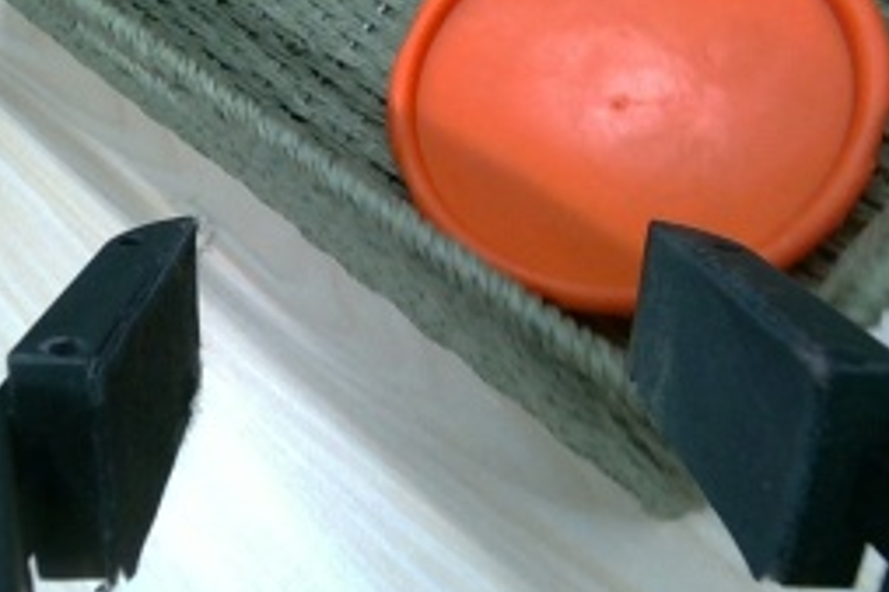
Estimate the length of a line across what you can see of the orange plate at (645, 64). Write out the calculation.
Actual size ≈ 14.8 cm
Edges: (402, 164), (881, 21)
Size in pixels = sqrt((881 - 402)^2 + (164 - 21)^2) = 500 px
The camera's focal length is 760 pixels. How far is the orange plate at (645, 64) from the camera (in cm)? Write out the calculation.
Distance = focal length * actual size / size in pixels = 760 * 14.8 / 500 = 22.5 cm
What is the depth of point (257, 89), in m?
0.313
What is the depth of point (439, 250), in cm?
13.7
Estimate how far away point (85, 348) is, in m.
0.070
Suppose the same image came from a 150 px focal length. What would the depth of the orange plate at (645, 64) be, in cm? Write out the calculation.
Distance = focal length * actual size / size in pixels = 150 * 14.8 / 500 = 4.4 cm
